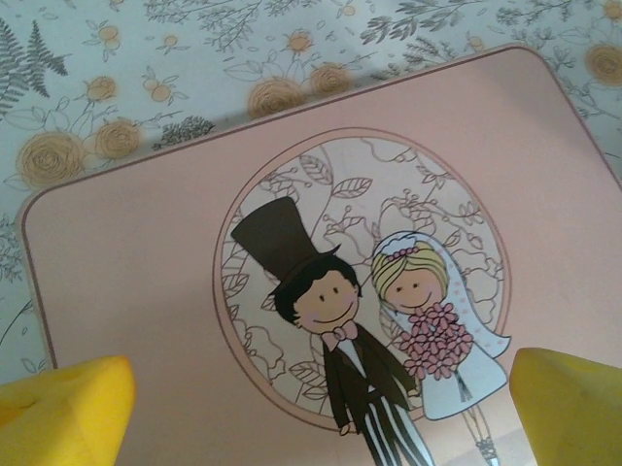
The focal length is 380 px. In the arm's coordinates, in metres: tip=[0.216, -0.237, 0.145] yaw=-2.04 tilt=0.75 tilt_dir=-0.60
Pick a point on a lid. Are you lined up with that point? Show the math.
Lid: at (146, 252)
Where the gripper would land if lowered vertically: (306, 364)
Offset right in the image ≈ -0.060 m
Offset up in the image ≈ 0.041 m
Image right, in the arm's axes = (cos(yaw), sin(yaw)) = (cos(-2.04), sin(-2.04)) = (-0.452, -0.892)
Image up, in the arm's axes = (-sin(yaw), cos(yaw)) = (0.892, -0.452)
Move = offset right × image right + offset up × image up = -0.060 × (-0.452, -0.892) + 0.041 × (0.892, -0.452) = (0.064, 0.035) m
Target = tip + move = (0.216, -0.237) + (0.064, 0.035) = (0.280, -0.202) m
Distance to move = √(0.064² + 0.035²) = 0.073 m
Lined up (within 0.02 m)? 0.073 ≥ 0.02, so no
